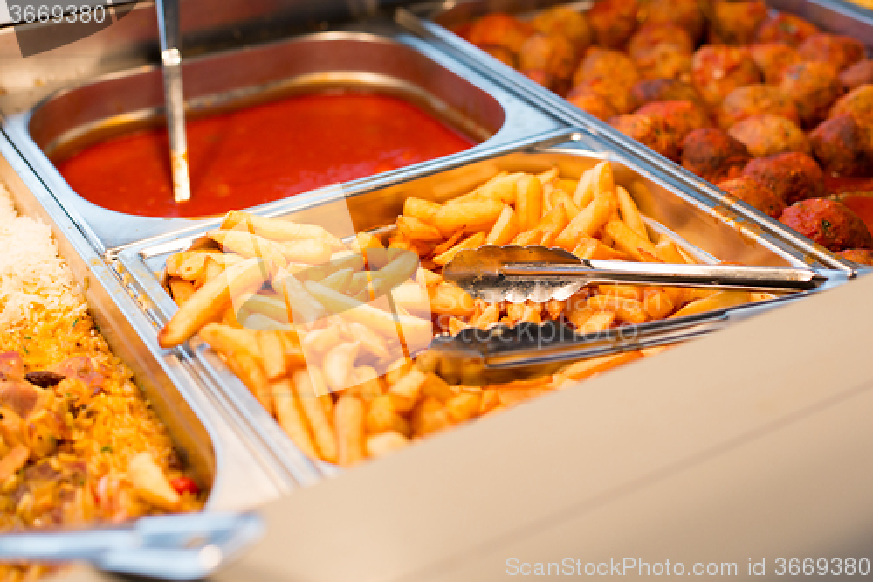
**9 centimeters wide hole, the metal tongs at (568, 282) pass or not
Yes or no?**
Yes.

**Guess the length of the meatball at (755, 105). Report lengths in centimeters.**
I'd guess 5.0 centimeters.

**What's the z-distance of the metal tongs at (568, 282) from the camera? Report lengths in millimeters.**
It's about 478 millimeters away.

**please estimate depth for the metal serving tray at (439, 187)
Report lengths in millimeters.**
Roughly 585 millimeters.

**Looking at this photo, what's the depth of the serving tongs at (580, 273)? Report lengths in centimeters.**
I'd estimate 47.5 centimeters.

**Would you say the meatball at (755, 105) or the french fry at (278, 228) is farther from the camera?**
The meatball, by depth.

